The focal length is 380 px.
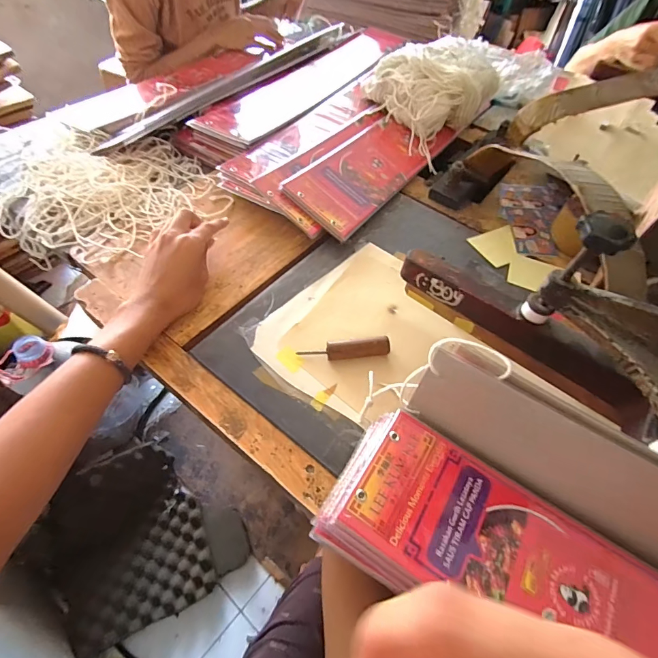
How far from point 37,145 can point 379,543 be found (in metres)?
0.774

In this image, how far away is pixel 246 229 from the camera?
519mm

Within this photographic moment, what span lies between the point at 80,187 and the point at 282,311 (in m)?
0.352

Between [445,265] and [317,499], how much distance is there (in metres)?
0.249

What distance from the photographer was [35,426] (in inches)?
10.94

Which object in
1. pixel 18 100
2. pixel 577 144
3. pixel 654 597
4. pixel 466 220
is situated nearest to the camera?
pixel 654 597

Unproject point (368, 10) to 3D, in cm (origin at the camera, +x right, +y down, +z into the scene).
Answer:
(10.0, -81.4, 96.9)

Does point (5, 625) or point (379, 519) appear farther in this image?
point (5, 625)

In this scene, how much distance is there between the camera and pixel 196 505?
1079 mm

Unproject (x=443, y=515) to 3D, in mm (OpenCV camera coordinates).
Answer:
(89, 144, 294)

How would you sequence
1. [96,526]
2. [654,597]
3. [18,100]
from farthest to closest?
[18,100], [96,526], [654,597]

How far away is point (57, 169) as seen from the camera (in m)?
0.549

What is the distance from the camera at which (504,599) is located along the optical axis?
26.8 centimetres

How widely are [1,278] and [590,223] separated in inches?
57.26

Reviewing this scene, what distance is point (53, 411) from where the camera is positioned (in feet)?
0.945

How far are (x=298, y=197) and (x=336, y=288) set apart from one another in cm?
13.5

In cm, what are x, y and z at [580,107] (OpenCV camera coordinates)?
(38.5, -34.0, 58.1)

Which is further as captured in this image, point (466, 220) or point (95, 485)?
point (95, 485)

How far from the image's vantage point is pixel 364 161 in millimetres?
574

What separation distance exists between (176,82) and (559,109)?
70.8cm

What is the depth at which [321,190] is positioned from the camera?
510 mm

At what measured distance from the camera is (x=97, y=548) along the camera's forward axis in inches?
38.61

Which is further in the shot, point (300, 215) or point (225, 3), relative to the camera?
point (225, 3)
